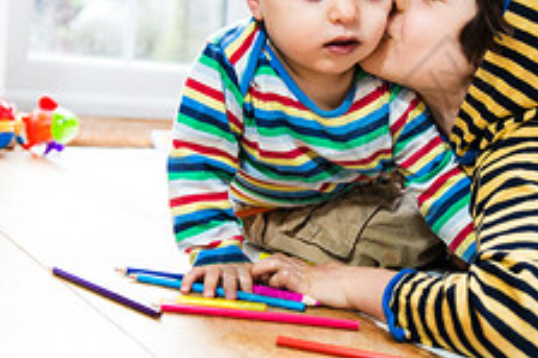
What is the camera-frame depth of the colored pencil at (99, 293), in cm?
104.7
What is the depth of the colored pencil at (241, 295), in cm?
109.4
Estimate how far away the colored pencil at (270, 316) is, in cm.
103.3
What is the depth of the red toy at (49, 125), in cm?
201.0
